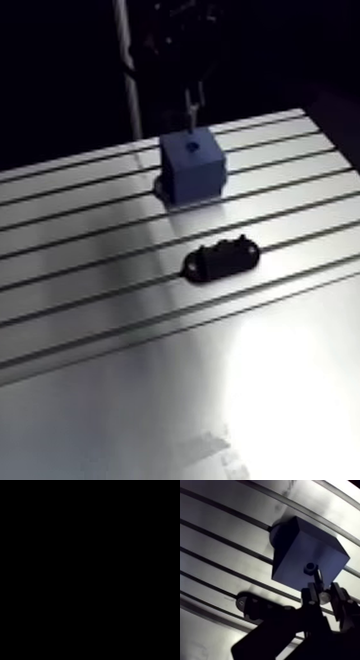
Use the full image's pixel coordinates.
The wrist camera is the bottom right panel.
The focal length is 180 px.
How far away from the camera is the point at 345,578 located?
0.311 meters

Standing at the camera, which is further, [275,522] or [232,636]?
[232,636]

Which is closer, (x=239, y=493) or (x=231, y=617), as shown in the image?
(x=239, y=493)

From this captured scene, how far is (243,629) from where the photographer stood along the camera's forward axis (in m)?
0.389

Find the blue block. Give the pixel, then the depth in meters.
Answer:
(299, 552), 0.215 meters

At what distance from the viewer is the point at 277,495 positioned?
25.4 cm

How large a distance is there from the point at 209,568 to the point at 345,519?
0.244 m

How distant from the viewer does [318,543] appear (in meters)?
0.209

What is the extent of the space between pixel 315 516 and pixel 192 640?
0.403 metres

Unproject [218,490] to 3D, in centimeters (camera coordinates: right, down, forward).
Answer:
(-7.9, -11.7, 24.8)

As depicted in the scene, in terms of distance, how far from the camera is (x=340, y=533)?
0.906ft

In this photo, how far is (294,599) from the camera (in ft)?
1.132

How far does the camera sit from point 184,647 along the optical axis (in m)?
0.438

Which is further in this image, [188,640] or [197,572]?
[188,640]

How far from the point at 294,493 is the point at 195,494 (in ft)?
0.507

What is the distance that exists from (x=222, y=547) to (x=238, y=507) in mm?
73

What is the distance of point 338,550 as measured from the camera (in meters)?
0.213

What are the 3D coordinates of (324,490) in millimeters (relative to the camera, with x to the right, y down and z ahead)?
(76, -115, 238)
